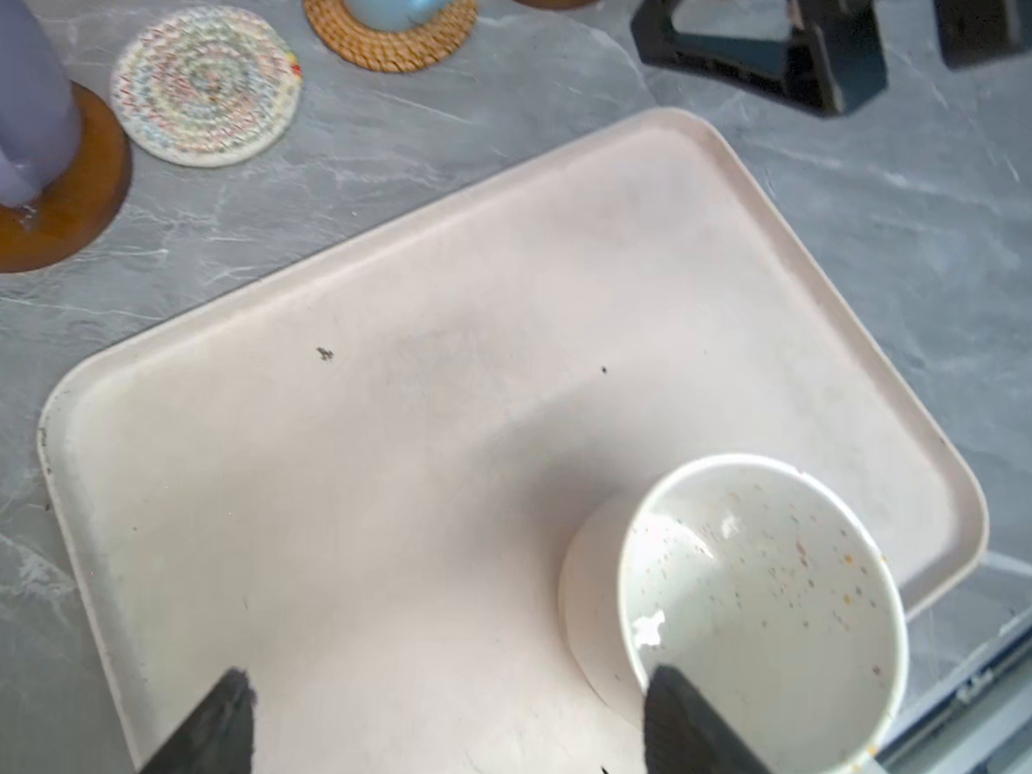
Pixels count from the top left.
The distance from the camera to the cream-white cup @ <726, 577> is 26.0 cm.
A gripper closing on the woven round coaster @ <208, 78> needs an opening of about 10.2 cm.
In this image, the depth of the woven round coaster @ <208, 78> is roughly 33.7 cm.
